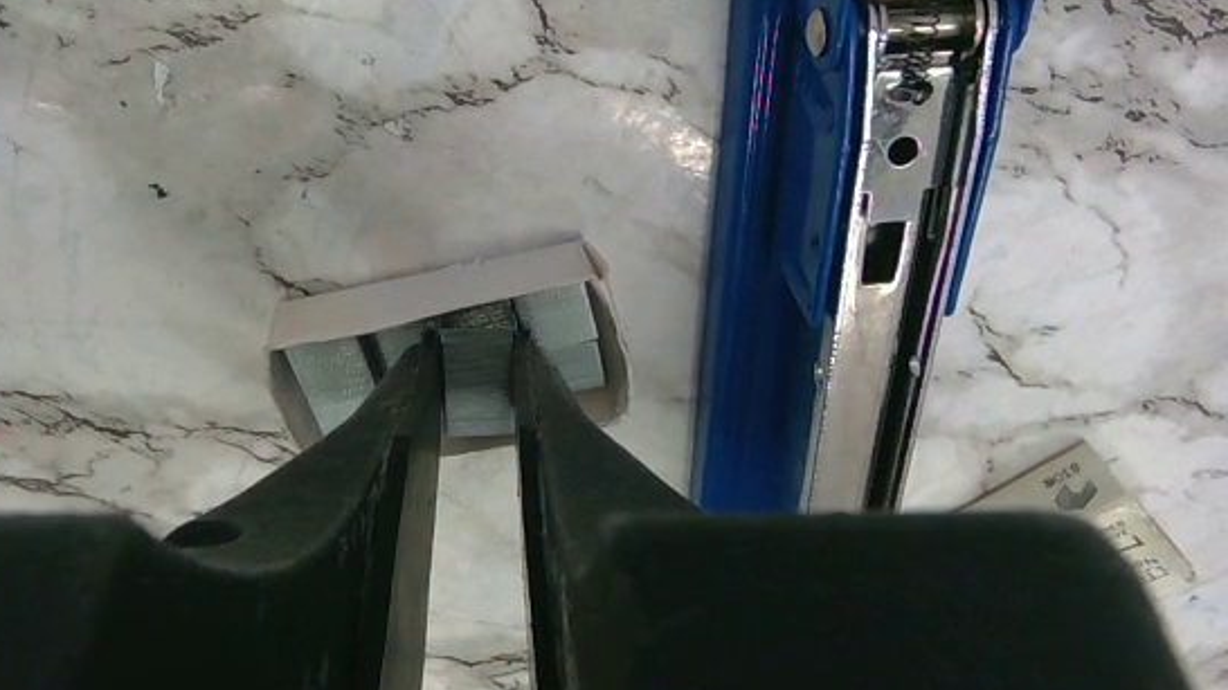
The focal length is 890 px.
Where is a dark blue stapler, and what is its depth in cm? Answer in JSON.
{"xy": [880, 21], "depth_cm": 10.3}
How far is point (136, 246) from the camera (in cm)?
14.7
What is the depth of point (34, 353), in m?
0.158
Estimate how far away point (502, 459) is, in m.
0.175
